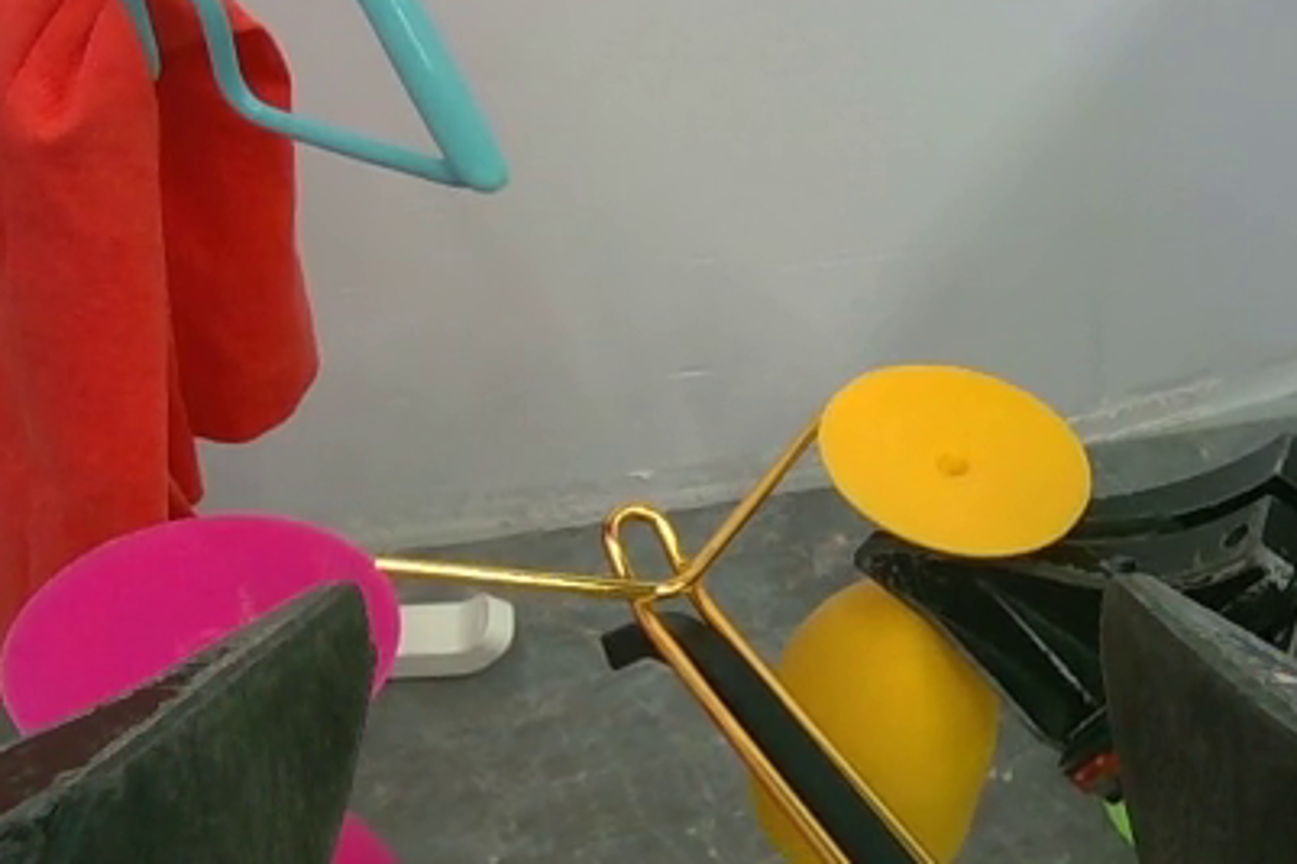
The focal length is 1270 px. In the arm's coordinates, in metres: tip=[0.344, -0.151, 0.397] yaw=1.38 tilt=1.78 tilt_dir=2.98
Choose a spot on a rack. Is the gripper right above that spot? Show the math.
Rack: at (829, 800)
Spot straight below the gripper: below the picture
Offset right in the picture ≈ 0.031 m
Offset up in the picture ≈ 0.053 m
Picture right, in the arm's axes = (cos(yaw), sin(yaw)) = (cos(1.38), sin(1.38)) = (0.190, 0.982)
Picture up, in the arm's axes = (-sin(yaw), cos(yaw)) = (-0.982, 0.190)
Move = offset right · picture right + offset up · picture up = 0.031 · (0.190, 0.982) + 0.053 · (-0.982, 0.190) = (-0.046, 0.041) m
Target = tip + move = (0.344, -0.151) + (-0.046, 0.041) = (0.298, -0.110) m
Distance to move = √((-0.046)² + 0.041²) = 0.062 m
Lined up (within 0.02 m)? 0.062 ≥ 0.02, so no
